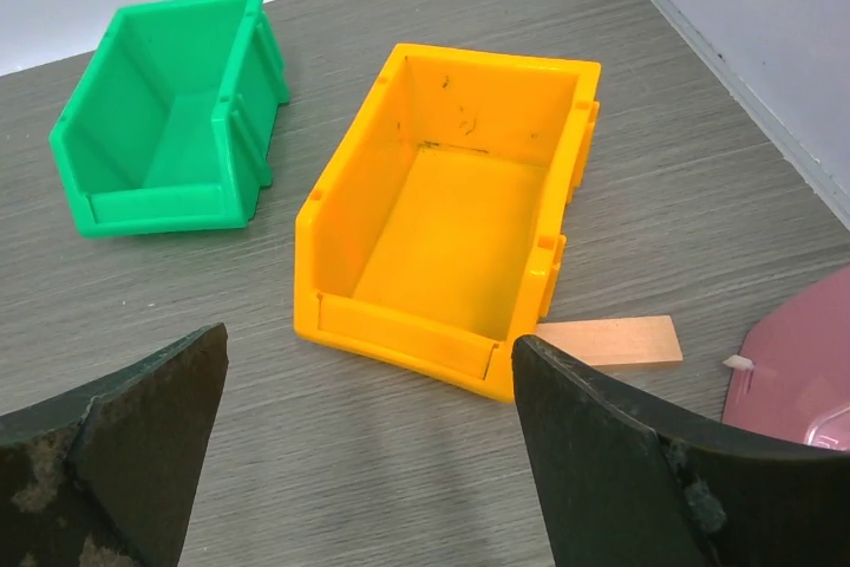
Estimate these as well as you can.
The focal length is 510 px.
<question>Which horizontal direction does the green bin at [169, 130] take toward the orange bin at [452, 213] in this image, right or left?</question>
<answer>right</answer>
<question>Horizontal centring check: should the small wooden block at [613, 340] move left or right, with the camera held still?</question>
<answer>left</answer>
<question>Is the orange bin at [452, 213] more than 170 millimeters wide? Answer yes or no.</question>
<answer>No</answer>
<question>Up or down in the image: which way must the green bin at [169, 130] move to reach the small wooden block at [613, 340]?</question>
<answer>down</answer>
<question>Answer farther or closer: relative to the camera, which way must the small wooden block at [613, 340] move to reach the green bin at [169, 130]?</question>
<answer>farther</answer>
